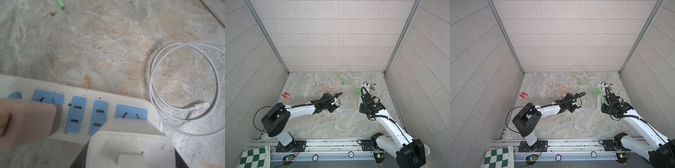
1. Question for the scene: gripper goes 1 in ahead in its facing direction — is the short white power strip at (x=22, y=84) still beyond it? Format: JSON
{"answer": true}
2. How far are the tips of the gripper jaws from the dusty pink plug at (x=13, y=121)? (in inches) Format: JSON
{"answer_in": 3}
3. The gripper needs to line up with the short white power strip at (x=22, y=84); what side-to-side move does that take? (in inches) Format: JSON Positive means left.
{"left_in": 5}
